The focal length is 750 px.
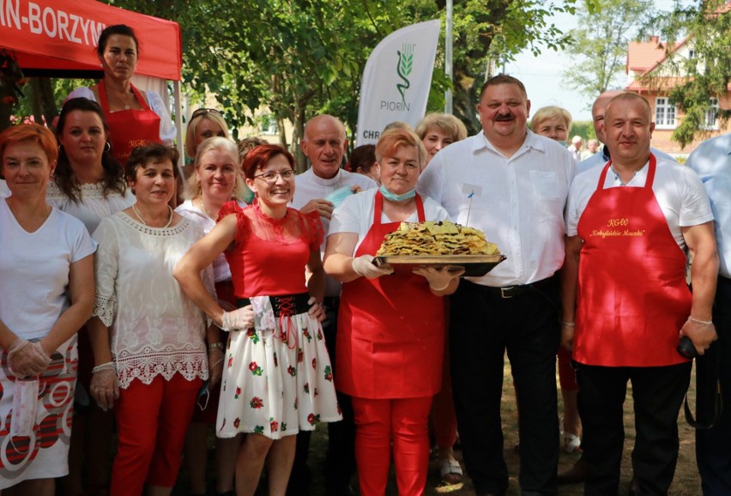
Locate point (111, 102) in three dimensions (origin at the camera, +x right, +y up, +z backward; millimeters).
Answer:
(-1505, 863, -4453)

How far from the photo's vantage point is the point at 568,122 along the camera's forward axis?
5508 mm

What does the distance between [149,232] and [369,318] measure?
3.70 ft

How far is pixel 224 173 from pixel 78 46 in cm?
229

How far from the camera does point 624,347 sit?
367 cm

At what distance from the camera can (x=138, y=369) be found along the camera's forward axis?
3451 mm

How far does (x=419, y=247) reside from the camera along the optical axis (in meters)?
3.24

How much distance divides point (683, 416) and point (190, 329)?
409cm

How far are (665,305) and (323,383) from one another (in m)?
1.71

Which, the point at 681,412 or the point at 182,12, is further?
the point at 182,12

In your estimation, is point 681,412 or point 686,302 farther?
point 681,412

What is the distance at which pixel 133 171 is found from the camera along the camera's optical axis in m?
3.59

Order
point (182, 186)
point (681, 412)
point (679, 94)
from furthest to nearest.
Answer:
point (679, 94) → point (681, 412) → point (182, 186)

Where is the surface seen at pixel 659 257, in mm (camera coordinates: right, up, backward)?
(1422, -48, -3631)

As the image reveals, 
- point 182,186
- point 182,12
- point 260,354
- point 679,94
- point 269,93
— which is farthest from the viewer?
point 679,94

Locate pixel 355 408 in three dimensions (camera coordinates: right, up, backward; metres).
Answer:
(-0.05, -0.80, -3.77)

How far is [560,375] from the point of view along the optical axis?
16.6 ft

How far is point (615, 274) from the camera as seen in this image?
3674 millimetres

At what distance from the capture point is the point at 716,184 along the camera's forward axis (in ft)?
12.6

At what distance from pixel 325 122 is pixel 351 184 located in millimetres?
398

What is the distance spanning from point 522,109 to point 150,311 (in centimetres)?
213

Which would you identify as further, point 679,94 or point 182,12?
point 679,94

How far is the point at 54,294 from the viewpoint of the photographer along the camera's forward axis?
10.8 ft
